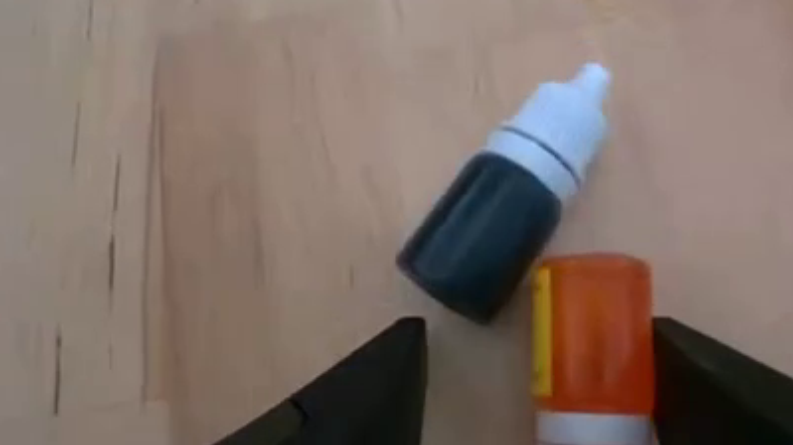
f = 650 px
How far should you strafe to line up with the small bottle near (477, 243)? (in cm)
Left 1.0 centimeters
